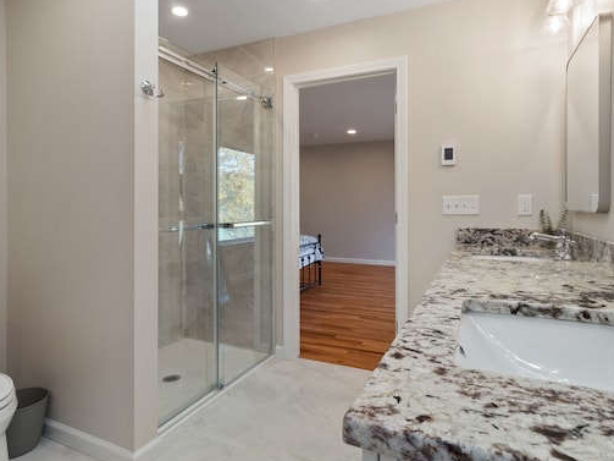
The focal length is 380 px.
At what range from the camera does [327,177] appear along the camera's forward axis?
786cm

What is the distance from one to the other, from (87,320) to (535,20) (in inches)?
115

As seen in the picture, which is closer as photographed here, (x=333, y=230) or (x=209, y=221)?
(x=209, y=221)

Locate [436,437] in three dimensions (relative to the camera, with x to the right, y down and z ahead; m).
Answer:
(0.14, 0.23, 0.42)

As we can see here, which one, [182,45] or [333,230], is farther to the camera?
[333,230]

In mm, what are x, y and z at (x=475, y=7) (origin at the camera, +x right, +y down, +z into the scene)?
(1046, -1382, 2292)

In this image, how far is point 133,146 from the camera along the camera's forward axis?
162cm

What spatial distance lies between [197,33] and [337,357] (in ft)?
8.79

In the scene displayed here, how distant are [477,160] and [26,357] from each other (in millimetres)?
2789

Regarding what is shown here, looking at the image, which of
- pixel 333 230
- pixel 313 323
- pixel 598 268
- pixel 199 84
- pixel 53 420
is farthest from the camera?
pixel 333 230

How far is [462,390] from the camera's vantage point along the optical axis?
53cm

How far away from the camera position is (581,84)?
1807 millimetres

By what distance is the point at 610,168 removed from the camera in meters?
1.55

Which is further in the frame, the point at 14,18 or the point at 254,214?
the point at 254,214

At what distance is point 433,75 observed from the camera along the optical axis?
7.89 ft

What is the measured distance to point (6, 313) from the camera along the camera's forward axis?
2065 millimetres

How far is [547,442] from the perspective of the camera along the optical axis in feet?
1.34

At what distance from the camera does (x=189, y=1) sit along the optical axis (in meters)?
2.35

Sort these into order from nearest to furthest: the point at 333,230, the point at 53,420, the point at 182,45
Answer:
the point at 53,420, the point at 182,45, the point at 333,230

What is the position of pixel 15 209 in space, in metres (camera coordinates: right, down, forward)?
(-1.57, -0.11, 2.01)

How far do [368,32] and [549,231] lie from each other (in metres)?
1.73

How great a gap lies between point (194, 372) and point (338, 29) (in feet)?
8.27

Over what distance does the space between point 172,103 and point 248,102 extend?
63 cm
